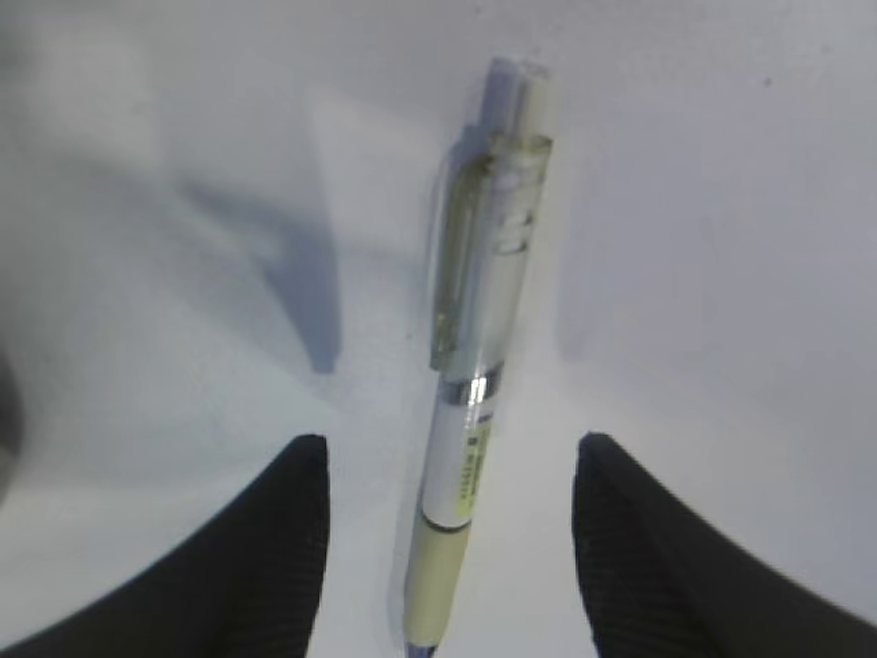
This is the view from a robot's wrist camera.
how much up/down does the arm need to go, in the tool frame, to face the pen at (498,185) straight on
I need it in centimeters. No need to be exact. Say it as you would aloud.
up by five centimetres
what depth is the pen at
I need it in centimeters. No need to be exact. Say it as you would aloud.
eleven centimetres
